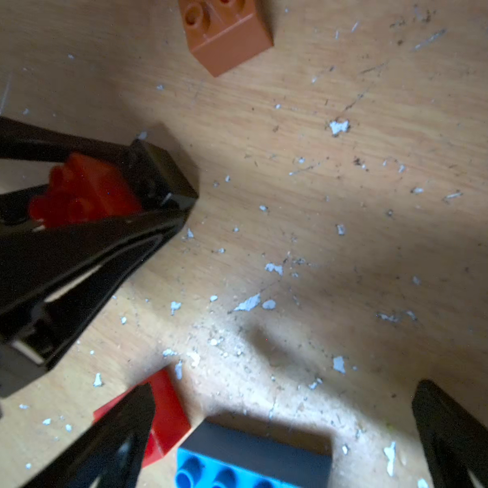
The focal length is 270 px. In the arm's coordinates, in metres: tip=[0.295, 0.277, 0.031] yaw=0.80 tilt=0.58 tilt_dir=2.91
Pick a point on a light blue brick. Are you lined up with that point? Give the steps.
Light blue brick: pixel (252, 460)
Spot straight below the gripper: (296, 368)
Offset right in the picture ≈ -0.015 m
Offset up in the picture ≈ -0.032 m
Picture right, in the arm's axes = (cos(yaw), sin(yaw)) = (cos(0.80), sin(0.80)) = (0.697, 0.717)
Picture up, in the arm's axes = (-sin(yaw), cos(yaw)) = (-0.717, 0.697)
Move = offset right × picture right + offset up × picture up = -0.015 × (0.697, 0.717) + (-0.032) × (-0.717, 0.697) = (0.012, -0.033) m
Target = tip + move = (0.295, 0.277) + (0.012, -0.033) = (0.307, 0.244) m
Length of the move = √(0.012² + (-0.033)²) = 0.035 m
Lined up (within 0.02 m)? 0.035 ≥ 0.02, so no
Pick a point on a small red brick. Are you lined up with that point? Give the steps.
Small red brick: pixel (168, 414)
Spot straight below the gripper: (296, 368)
Offset right in the picture ≈ -0.061 m
Offset up in the picture ≈ -0.027 m
Picture right, in the arm's axes = (cos(yaw), sin(yaw)) = (cos(0.80), sin(0.80)) = (0.697, 0.717)
Picture up, in the arm's axes = (-sin(yaw), cos(yaw)) = (-0.717, 0.697)
Move = offset right × picture right + offset up × picture up = -0.061 × (0.697, 0.717) + (-0.027) × (-0.717, 0.697) = (-0.023, -0.063) m
Target = tip + move = (0.295, 0.277) + (-0.023, -0.063) = (0.272, 0.214) m
Length of the move = √((-0.023)² + (-0.063)²) = 0.067 m
Lined up (within 0.02 m)? 0.067 ≥ 0.02, so no
